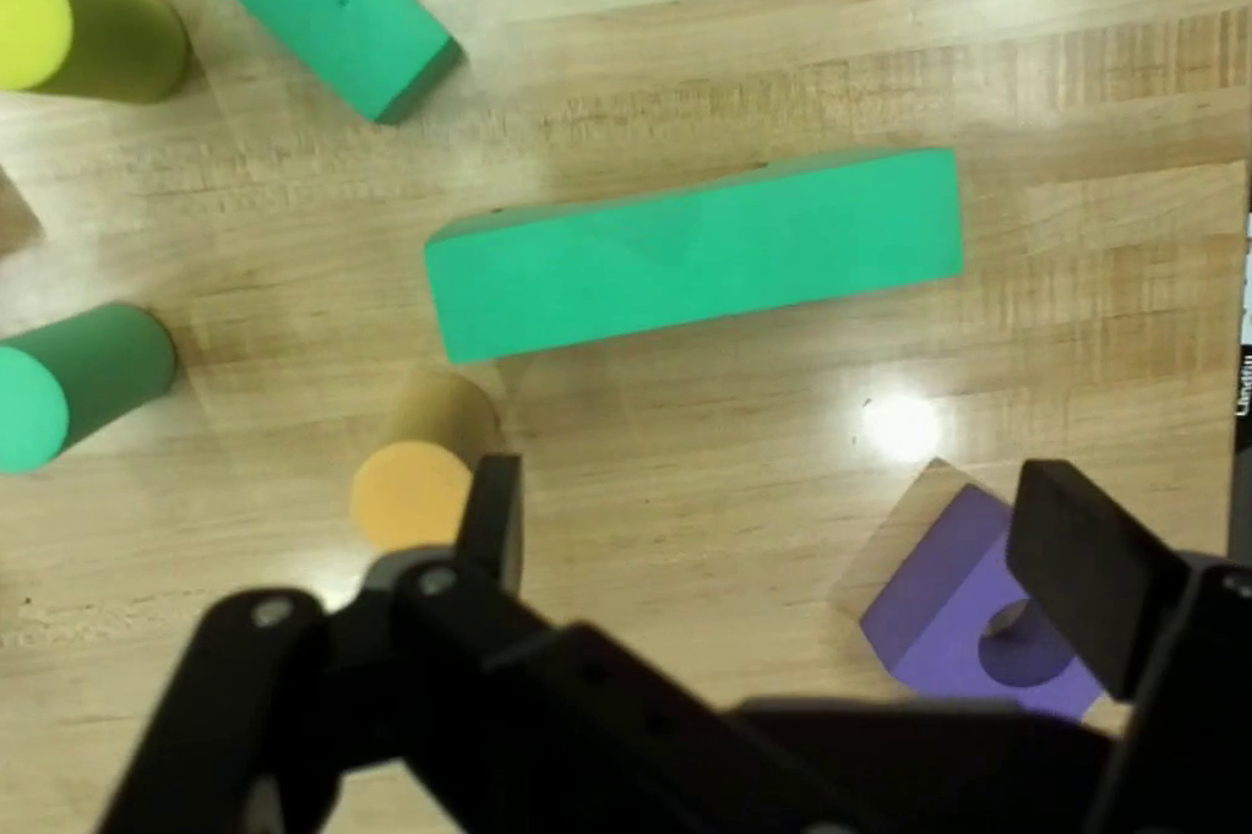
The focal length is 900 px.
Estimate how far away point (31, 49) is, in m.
0.235
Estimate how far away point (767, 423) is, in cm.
34.5
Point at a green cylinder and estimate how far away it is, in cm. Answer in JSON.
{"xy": [53, 388], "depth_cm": 25.8}
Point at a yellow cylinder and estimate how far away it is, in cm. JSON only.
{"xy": [53, 27], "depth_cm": 23.4}
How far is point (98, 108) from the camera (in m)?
0.309
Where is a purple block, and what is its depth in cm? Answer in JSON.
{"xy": [950, 632], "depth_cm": 32.9}
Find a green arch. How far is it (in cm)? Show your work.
Position in the image: (691, 252)
Edges: (433, 297), (958, 203)
Span in the image = √((958 − 433)² + (297 − 203)²) = 533 px
Real span ≈ 15.0 cm
Distance from the camera = focal length × real span / span in the image = 900 × 15.0 / 533 = 25.3 cm
